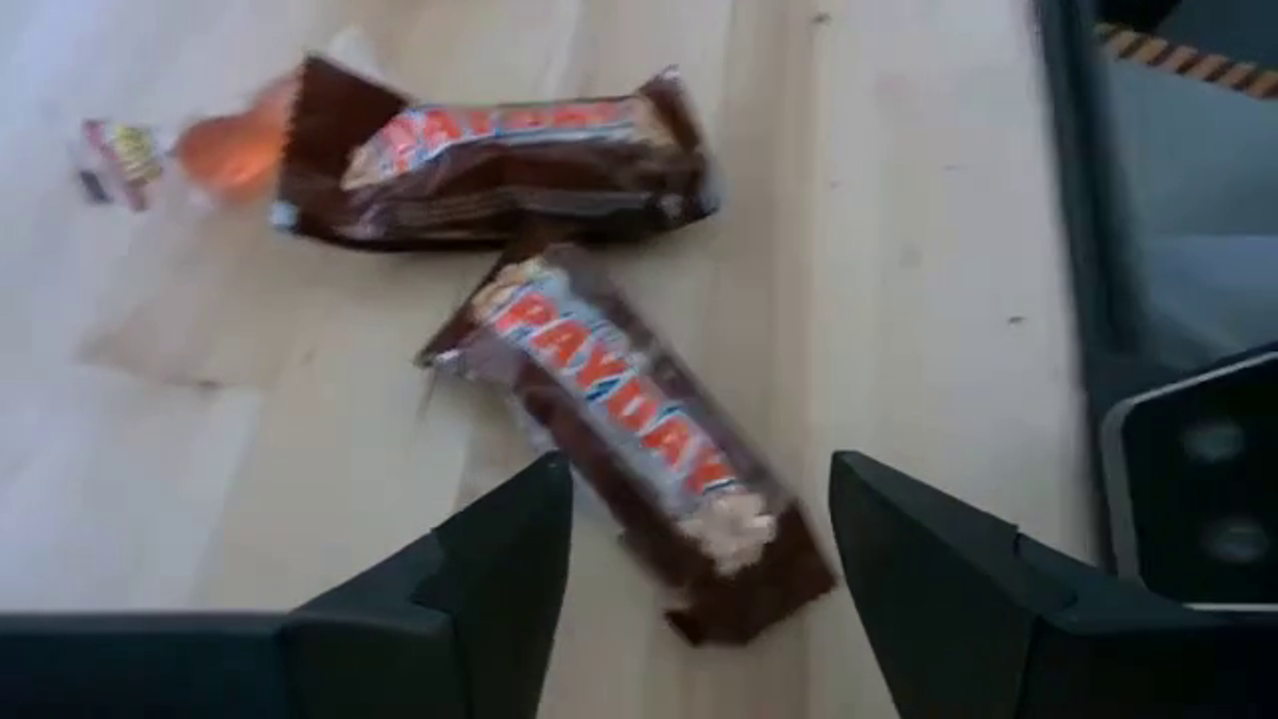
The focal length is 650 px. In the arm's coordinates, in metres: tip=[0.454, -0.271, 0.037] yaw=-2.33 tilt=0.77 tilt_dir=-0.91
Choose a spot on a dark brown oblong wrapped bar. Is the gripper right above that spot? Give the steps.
Dark brown oblong wrapped bar: at (630, 432)
Spot straight below the gripper: (690, 494)
Gap right in the picture ≈ -0.012 m
Gap up in the picture ≈ 0.011 m
Picture right, in the arm's axes = (cos(yaw), sin(yaw)) = (cos(-2.33), sin(-2.33)) = (-0.688, -0.725)
Picture up, in the arm's axes = (-sin(yaw), cos(yaw)) = (0.725, -0.688)
Move = gap right * picture right + gap up * picture up = -0.012 * (-0.688, -0.725) + 0.011 * (0.725, -0.688) = (0.016, 0.001) m
Goal = tip + move = (0.454, -0.271) + (0.016, 0.001) = (0.470, -0.270) m
Length of the move = sqrt(0.016^2 + 0.001^2) = 0.016 m
Lined up (within 0.02 m)? 0.016 < 0.02, so yes
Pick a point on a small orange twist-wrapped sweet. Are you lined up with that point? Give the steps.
Small orange twist-wrapped sweet: at (220, 148)
Spot straight below the gripper: (690, 494)
Gap right in the picture ≈ -0.107 m
Gap up in the picture ≈ 0.081 m
Picture right, in the arm's axes = (cos(yaw), sin(yaw)) = (cos(-2.33), sin(-2.33)) = (-0.688, -0.725)
Picture up, in the arm's axes = (-sin(yaw), cos(yaw)) = (0.725, -0.688)
Move = gap right * picture right + gap up * picture up = -0.107 * (-0.688, -0.725) + 0.081 * (0.725, -0.688) = (0.132, 0.022) m
Goal = tip + move = (0.454, -0.271) + (0.132, 0.022) = (0.586, -0.249) m
Length of the move = sqrt(0.132^2 + 0.022^2) = 0.134 m
Lined up (within 0.02 m)? 0.134 >= 0.02, so no
